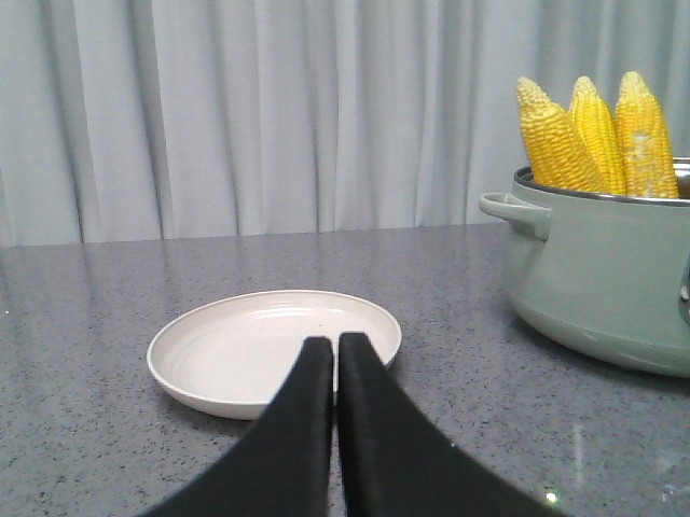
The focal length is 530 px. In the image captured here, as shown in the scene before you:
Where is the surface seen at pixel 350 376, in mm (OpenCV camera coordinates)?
(3, 25, 95)

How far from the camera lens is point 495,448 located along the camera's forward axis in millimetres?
322

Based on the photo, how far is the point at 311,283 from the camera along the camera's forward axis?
618 mm

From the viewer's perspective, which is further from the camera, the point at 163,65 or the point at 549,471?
the point at 163,65

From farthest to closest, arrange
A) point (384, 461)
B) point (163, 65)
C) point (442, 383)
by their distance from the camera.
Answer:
point (163, 65)
point (442, 383)
point (384, 461)

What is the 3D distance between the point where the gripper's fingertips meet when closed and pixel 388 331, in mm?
317

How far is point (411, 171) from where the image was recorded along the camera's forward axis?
850mm

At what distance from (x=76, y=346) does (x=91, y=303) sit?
0.115 metres

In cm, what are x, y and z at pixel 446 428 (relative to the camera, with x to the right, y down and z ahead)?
(7.2, 12.1, 34.2)

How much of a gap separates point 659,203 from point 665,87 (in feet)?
2.011

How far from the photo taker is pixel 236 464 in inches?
2.73

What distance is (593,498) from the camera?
0.280 metres

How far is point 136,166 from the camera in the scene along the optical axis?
813 millimetres

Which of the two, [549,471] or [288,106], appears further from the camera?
[288,106]

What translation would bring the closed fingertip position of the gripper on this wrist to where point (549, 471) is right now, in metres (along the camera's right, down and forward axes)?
(0.121, 0.100, 0.181)

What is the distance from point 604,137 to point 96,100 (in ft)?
2.185

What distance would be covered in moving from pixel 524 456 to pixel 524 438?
0.016 m

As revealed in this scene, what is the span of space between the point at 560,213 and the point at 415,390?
167 mm

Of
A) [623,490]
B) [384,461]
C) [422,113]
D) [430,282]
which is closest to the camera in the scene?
[384,461]

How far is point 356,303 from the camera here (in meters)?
0.486

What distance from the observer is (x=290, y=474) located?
66mm

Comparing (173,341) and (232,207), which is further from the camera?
(232,207)

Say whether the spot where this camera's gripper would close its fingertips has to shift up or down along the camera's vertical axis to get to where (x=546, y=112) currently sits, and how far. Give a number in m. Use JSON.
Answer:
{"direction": "up", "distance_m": 0.129}

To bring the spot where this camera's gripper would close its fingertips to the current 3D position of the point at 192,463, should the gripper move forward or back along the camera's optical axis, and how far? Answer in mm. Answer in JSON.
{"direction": "forward", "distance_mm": 198}

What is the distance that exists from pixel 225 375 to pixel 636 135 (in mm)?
428

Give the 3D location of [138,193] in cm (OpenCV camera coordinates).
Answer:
(-30.0, -6.9, 82.5)

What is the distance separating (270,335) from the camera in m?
0.466
